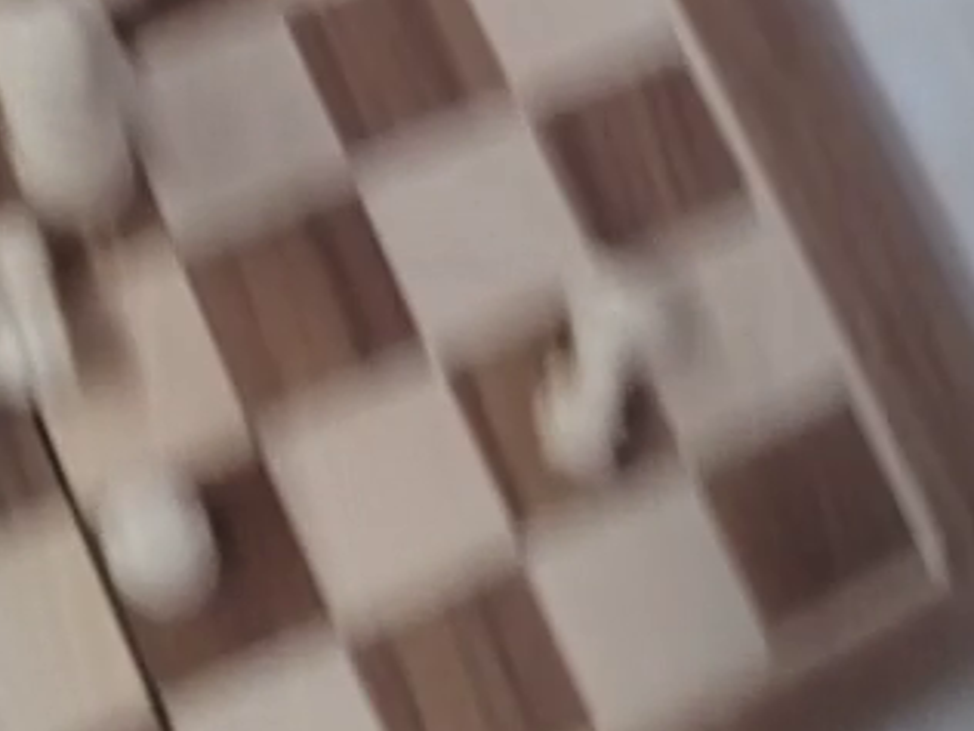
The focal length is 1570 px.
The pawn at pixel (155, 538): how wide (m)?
0.016 m
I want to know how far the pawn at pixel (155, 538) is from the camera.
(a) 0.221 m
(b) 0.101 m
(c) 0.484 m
(a) 0.221 m
